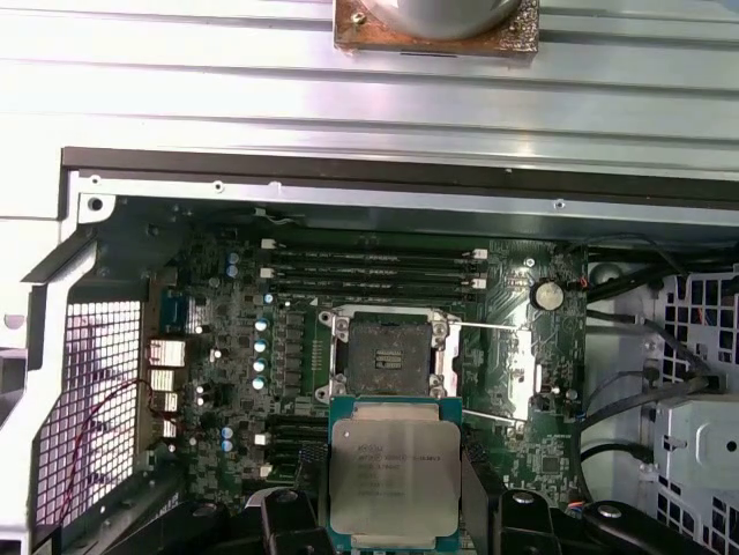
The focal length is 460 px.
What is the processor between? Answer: It is between the black fingers of the gripper.
Give me the depth of the cpu seen at column 394, row 475. In cm, please. Answer: 15.1 centimetres
depth of pixel column 169, row 248
In cm, please. Answer: 27.7 centimetres
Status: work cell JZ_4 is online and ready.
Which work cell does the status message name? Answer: Work cell JZ_4
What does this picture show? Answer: A gripper is holding a computer processor over the motherboard inside an open computer case.
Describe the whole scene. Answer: An open computer case lies on a ridged, light metallic-looking surface, with its green circuit board, memory slots and cables showing. A black gripper at the bottom holds a processor with a silver metal lid near an open socket. Part of a round grey object on a copper-coloured base is visible at the top.
